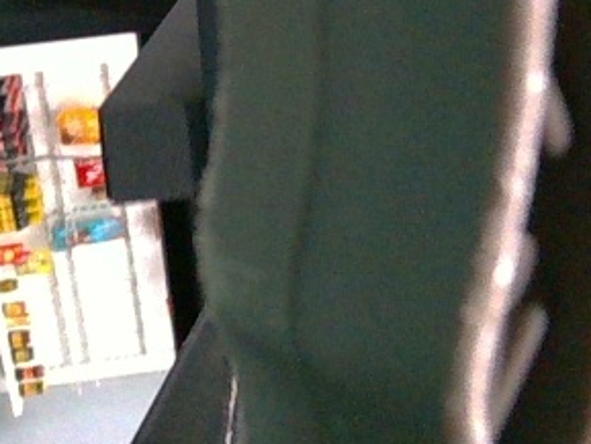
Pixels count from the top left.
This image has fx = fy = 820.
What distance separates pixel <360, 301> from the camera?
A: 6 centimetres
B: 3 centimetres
A
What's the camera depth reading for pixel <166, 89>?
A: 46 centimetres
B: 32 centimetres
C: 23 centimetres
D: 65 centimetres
C
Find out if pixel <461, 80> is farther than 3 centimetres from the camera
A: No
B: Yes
B
